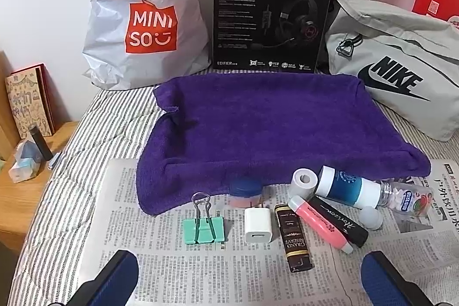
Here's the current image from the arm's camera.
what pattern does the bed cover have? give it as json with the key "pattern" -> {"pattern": "stripes"}
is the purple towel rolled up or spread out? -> the purple towel is spread out.
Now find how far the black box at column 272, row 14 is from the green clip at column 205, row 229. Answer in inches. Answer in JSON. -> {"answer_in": 15.3}
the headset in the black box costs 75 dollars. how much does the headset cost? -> 75 dollars
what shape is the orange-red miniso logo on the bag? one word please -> square
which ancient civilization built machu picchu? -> the inca
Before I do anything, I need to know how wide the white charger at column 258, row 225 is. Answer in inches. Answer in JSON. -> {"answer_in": 1.0}
